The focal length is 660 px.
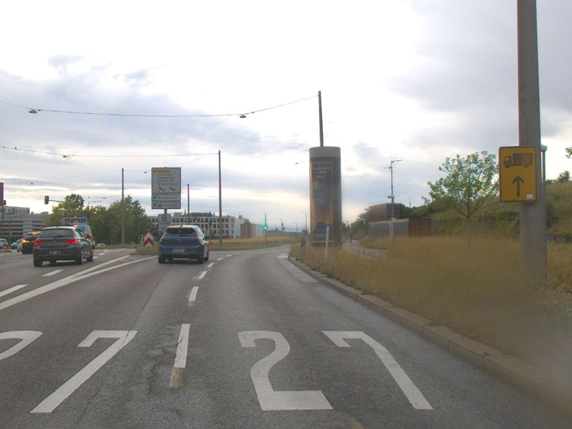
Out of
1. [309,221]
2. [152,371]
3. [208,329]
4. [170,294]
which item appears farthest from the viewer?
[309,221]

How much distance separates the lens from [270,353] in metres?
7.97

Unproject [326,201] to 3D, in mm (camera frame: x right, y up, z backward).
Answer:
(1810, 560, -29915)

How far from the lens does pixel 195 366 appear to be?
7.23 metres

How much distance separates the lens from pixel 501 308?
8602 mm

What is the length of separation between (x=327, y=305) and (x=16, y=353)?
646cm

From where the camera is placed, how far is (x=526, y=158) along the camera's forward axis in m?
11.4

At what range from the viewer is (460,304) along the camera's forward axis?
10556 mm

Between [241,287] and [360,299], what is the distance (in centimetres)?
398

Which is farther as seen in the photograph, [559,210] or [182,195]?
[559,210]

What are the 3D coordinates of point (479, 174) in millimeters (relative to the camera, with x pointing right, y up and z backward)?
(10104, 2015, -35406)

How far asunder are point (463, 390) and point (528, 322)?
199 cm

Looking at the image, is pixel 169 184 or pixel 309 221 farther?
pixel 169 184

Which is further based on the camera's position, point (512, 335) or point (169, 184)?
point (169, 184)

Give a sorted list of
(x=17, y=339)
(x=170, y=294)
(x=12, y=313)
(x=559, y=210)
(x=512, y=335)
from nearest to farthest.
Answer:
(x=512, y=335)
(x=17, y=339)
(x=12, y=313)
(x=170, y=294)
(x=559, y=210)

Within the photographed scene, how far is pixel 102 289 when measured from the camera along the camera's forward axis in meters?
15.5

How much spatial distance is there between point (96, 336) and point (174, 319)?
1.87 meters

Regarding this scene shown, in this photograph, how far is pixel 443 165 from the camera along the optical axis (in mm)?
34633

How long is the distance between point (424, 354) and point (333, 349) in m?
1.10

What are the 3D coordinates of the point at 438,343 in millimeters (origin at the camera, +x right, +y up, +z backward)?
(1989, -1605, -8774)

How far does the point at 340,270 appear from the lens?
17.0m

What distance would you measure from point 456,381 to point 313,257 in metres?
18.7

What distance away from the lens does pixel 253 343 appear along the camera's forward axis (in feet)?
28.3
